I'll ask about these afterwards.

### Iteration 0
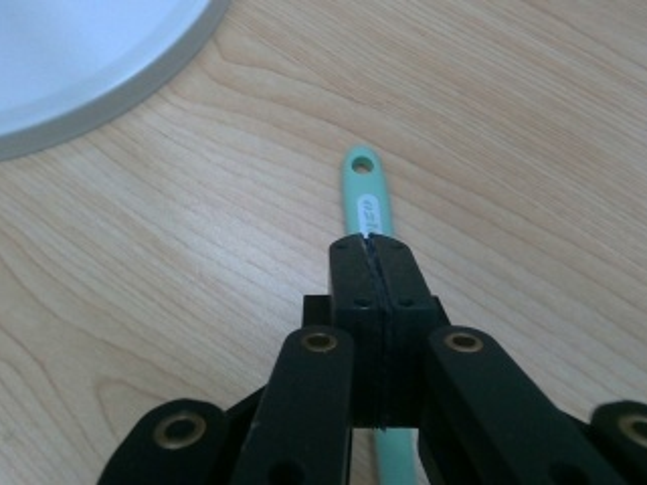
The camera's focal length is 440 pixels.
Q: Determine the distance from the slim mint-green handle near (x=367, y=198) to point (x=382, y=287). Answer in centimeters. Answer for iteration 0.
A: about 6.4 centimeters
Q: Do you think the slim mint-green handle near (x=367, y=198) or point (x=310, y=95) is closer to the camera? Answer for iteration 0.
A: the slim mint-green handle near (x=367, y=198)

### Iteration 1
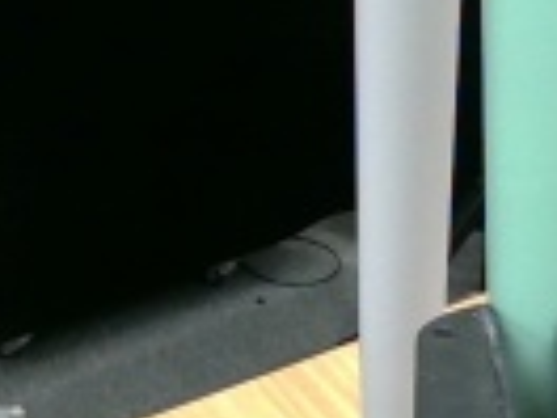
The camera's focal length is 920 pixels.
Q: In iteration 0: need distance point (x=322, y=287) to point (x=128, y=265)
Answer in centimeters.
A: about 6.3 centimeters
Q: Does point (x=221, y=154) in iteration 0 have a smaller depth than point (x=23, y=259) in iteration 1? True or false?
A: true
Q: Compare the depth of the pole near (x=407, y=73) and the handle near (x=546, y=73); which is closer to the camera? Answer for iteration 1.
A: the handle
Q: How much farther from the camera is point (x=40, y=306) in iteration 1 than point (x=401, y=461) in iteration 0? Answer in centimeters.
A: 159.1 centimeters
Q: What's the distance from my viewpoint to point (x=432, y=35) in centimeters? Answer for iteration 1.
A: about 16.9 centimeters
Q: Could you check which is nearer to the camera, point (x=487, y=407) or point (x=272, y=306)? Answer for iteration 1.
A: point (x=487, y=407)
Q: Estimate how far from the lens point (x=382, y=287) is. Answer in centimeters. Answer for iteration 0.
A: about 8.6 centimeters
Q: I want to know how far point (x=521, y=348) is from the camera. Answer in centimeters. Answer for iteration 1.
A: about 9.7 centimeters
